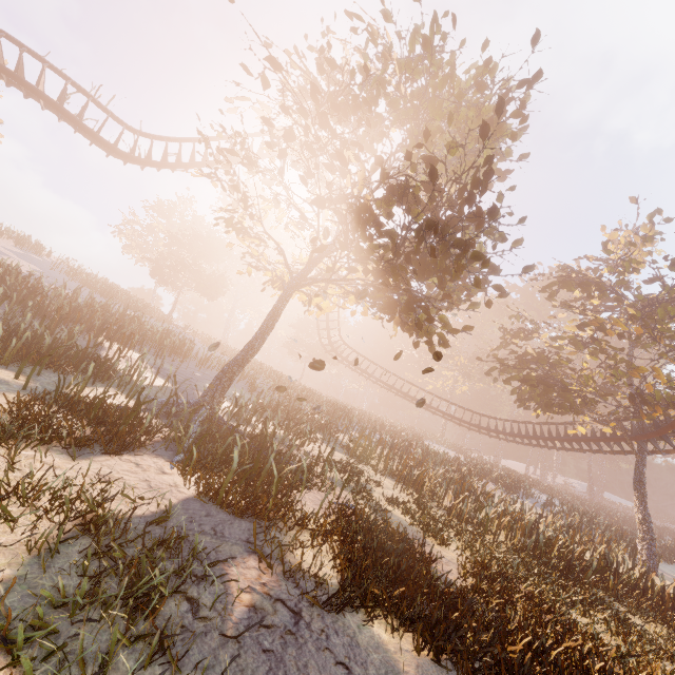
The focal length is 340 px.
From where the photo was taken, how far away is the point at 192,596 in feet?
12.3

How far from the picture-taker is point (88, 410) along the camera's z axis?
23.0 ft

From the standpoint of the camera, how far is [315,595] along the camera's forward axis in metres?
4.41

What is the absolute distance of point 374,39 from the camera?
1059 cm

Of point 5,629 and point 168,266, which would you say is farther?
point 168,266

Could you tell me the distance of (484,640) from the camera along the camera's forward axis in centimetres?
507

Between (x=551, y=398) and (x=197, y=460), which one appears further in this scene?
(x=551, y=398)

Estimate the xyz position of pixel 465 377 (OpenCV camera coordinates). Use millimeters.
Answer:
(19708, 6083, 51906)

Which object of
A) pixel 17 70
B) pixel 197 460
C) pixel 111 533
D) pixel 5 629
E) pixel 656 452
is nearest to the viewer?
pixel 5 629

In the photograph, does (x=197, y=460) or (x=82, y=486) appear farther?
(x=197, y=460)

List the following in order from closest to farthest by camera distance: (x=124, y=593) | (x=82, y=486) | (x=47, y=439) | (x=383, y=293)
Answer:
1. (x=124, y=593)
2. (x=82, y=486)
3. (x=47, y=439)
4. (x=383, y=293)

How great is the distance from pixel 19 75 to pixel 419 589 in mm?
25182

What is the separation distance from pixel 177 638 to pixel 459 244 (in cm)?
861

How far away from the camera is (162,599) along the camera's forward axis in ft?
10.6

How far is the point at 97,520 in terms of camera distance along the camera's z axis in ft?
13.1

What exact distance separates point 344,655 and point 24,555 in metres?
3.53

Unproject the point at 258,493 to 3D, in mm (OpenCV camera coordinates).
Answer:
(-1611, 3189, 6918)

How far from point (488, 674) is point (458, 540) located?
635 cm

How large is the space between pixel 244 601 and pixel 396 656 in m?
1.98

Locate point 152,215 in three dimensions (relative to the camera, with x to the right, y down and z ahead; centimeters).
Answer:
(-2720, -1790, 4959)

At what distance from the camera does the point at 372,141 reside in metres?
10.2

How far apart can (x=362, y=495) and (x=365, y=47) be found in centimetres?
1327

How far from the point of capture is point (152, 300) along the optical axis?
49.8m
